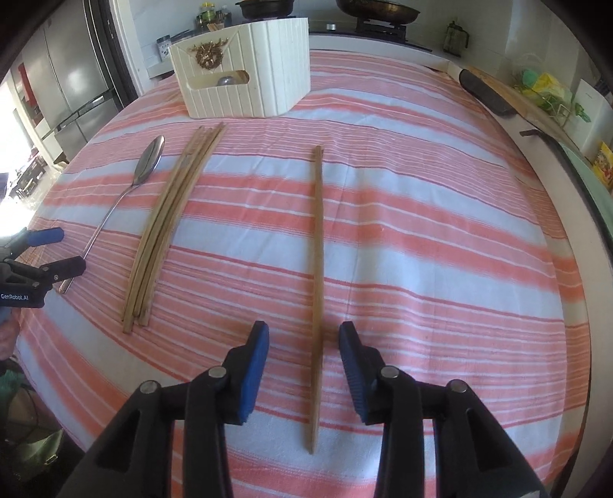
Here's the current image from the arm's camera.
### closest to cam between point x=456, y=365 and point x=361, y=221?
point x=456, y=365

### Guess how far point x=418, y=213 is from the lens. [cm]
16.1 centimetres

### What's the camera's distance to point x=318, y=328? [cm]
12.6 centimetres

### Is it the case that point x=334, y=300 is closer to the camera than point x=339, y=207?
yep

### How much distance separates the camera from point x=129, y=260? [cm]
15.2 centimetres

